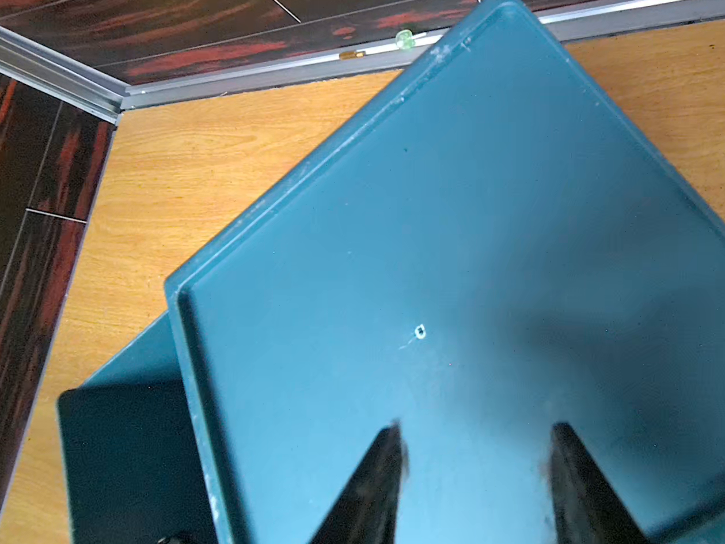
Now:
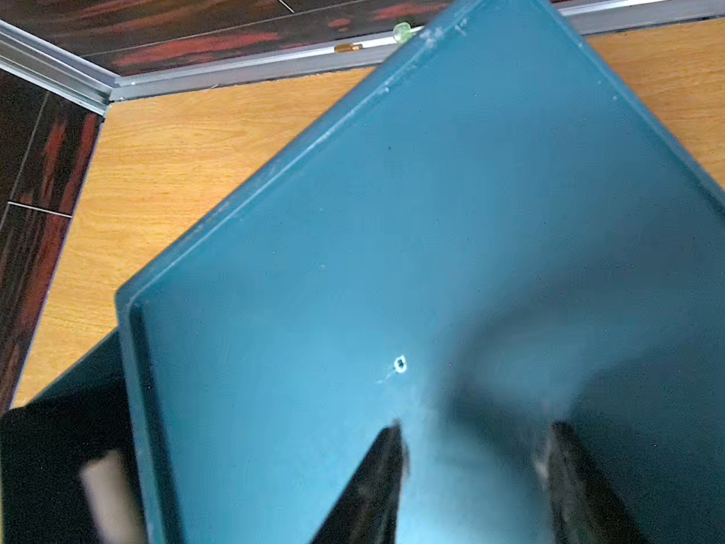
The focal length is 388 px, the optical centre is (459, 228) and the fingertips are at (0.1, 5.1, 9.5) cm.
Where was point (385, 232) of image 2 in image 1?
[402, 223]
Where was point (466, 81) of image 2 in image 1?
[469, 93]
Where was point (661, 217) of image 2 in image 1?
[631, 203]
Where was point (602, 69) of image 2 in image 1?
[586, 80]
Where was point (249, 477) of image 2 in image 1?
[291, 432]
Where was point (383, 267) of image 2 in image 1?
[401, 252]
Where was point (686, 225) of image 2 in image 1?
[655, 210]
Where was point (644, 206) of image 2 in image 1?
[618, 194]
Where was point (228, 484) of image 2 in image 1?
[274, 438]
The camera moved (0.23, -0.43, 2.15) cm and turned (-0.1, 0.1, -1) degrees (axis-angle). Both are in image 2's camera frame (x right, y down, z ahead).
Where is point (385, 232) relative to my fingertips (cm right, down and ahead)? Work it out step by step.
Same point in image 1: (402, 223)
Lens distortion: small
With the camera's turn undone = (402, 223) rotated by (0.1, -0.1, 1) degrees = (401, 221)
Parallax in x = 401 − 385 = 16 px
Pixels from centre = 401 − 459 = -58 px
Depth = (focal length × move right − pixels from centre × move ahead) ÷ parallax = (388 × 0.23 − (-58) × 2.15) ÷ 16 = (89.24 − (-124.7)) ÷ 16 = 213.94 ÷ 16 = 13.4 cm
Right of the camera = (x − centre x) × depth ÷ focal length = (385 − 459) × 13.4 ÷ 388 = -2.6 cm
Down from the camera = (y − centre y) × depth ÷ focal length = (232 − 228) × 13.4 ÷ 388 = 0.1 cm
From the fingertips = (right, down, depth) − fingertips = (-2.6, 0.1, 13.4) − (0.1, 5.1, 9.5) = (-2.7, -5.0, 3.9) cm
Would closing now pinch that exact spot? no
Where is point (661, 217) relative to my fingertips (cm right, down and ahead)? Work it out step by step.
Same point in image 1: (631, 203)
Lens distortion: small
With the camera's turn undone = (631, 203) rotated by (0.1, -0.1, 1) degrees = (631, 205)
Parallax in x = 631 − 661 = -30 px
Pixels from centre = 631 − 459 = 172 px
Depth = (focal length × move right − pixels from centre × move ahead) ÷ parallax = (388 × 0.23 − 172 × 2.15) ÷ (-30) = (89.24 − 369.8) ÷ (-30) = -280.56 ÷ (-30) = 9.4 cm
Right of the camera = (x − centre x) × depth ÷ focal length = (661 − 459) × 9.4 ÷ 388 = 4.9 cm
Down from the camera = (y − centre y) × depth ÷ focal length = (217 − 228) × 9.4 ÷ 388 = -0.3 cm
From the fingertips = (right, down, depth) − fingertips = (4.9, -0.3, 9.4) − (0.1, 5.1, 9.5) = (4.8, -5.4, -0.1) cm
Would closing now pinch that exact spot? no
